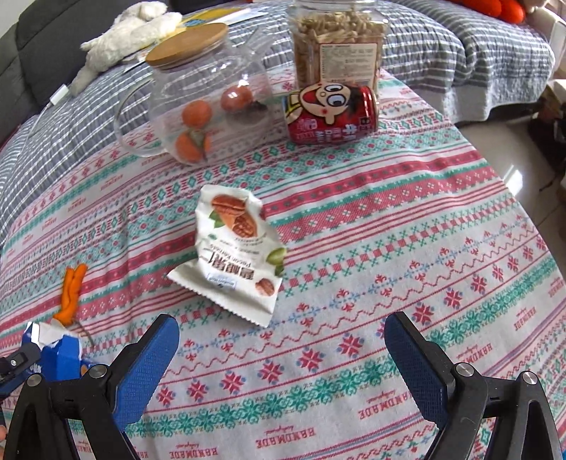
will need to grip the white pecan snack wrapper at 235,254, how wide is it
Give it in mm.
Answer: around 66 mm
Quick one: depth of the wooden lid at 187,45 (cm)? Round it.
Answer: around 15 cm
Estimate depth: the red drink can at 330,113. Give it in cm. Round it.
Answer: around 19 cm
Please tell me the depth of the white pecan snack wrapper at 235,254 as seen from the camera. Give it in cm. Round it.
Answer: around 17 cm
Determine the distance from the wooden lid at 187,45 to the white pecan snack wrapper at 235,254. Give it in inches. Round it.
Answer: around 7 in
